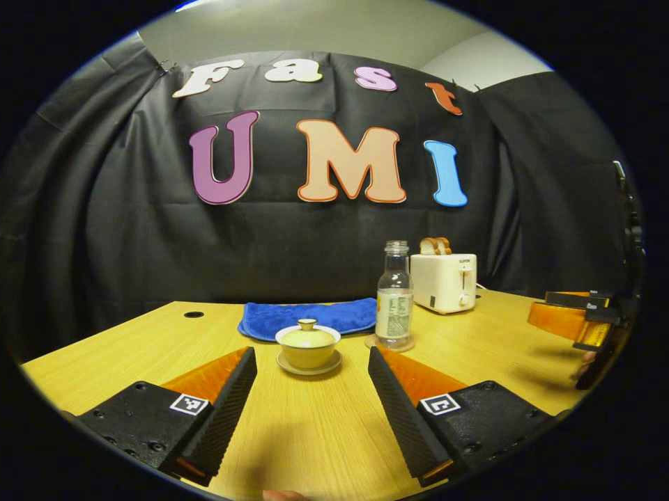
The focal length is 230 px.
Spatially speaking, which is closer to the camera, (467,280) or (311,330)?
(311,330)

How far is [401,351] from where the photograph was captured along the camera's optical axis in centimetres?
31.0

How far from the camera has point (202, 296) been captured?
1.886 feet

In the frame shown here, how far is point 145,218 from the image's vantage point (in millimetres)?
507

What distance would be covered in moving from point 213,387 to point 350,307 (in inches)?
16.69

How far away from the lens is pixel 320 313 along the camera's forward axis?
43.8 cm

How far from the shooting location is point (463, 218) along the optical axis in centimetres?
72.9

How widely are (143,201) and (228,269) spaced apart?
0.394 metres

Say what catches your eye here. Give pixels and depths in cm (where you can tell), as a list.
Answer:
- teacup (308, 346): 23.6 cm
- worktop (313, 431)
- toaster (444, 281): 47.8 cm
- blue towel (274, 320): 39.9 cm
- coaster (408, 347): 32.1 cm
- water bottle (394, 296)

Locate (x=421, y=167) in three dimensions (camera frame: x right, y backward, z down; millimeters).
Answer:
(315, -705, -336)

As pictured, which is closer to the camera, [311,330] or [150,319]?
[311,330]

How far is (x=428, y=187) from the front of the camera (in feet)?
2.324

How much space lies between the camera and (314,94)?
0.629 m

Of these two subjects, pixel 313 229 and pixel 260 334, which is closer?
pixel 260 334

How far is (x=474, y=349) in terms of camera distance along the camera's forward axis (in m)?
0.278

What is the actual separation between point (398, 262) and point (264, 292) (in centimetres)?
43.0

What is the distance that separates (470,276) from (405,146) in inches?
21.46

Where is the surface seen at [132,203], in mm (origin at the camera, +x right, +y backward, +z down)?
(-626, -471, -177)
